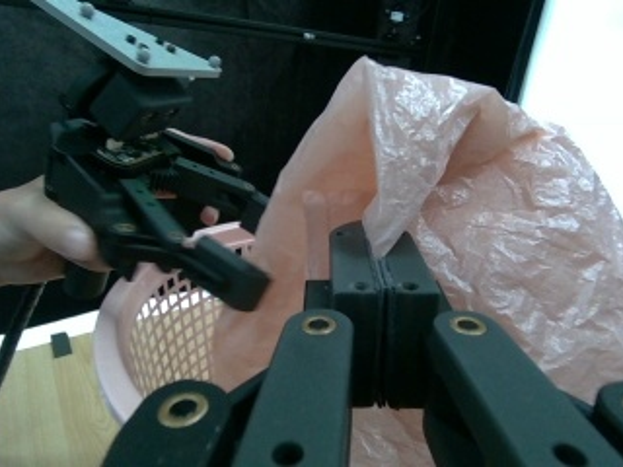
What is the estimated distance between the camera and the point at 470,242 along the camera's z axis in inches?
5.52

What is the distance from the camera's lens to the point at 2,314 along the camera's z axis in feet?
3.961

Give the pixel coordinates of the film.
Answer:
(505, 195)

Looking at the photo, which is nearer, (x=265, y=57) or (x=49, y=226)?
(x=49, y=226)

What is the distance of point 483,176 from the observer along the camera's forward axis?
14.8 centimetres

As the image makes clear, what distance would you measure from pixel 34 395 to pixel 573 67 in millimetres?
1846

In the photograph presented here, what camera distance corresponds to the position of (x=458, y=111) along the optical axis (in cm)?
12.0

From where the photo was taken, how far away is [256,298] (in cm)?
19.2

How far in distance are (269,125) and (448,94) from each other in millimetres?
1322

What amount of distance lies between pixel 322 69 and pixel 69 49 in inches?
28.54

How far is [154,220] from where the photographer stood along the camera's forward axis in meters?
0.203

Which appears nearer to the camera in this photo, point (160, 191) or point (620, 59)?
point (160, 191)

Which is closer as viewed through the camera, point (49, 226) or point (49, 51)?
point (49, 226)

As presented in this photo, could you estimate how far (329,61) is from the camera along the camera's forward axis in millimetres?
1403

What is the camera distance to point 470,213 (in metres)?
0.144

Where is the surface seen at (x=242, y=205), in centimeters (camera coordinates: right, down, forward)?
(-4.2, -1.7, 26.4)

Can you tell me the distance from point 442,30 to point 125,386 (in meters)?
1.591

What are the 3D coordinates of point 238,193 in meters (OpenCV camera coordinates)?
(-0.044, -0.024, 0.260)
